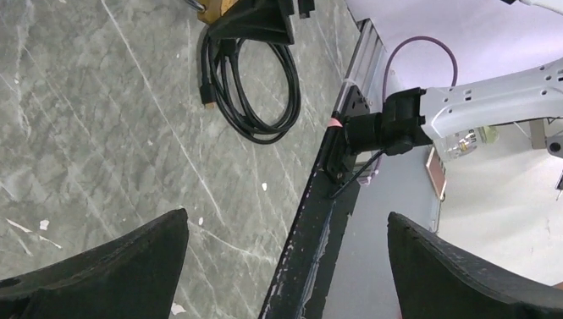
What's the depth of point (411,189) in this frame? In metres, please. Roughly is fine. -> Around 0.86 metres.
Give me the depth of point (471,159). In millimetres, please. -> I'd estimate 1249 millimetres.
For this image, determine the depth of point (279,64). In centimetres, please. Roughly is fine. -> Around 52 centimetres.
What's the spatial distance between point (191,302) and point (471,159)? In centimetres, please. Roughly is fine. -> Looks like 118 centimetres.
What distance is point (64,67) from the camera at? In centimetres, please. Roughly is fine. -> Roughly 30 centimetres from the viewpoint.
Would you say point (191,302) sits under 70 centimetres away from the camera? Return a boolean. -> True
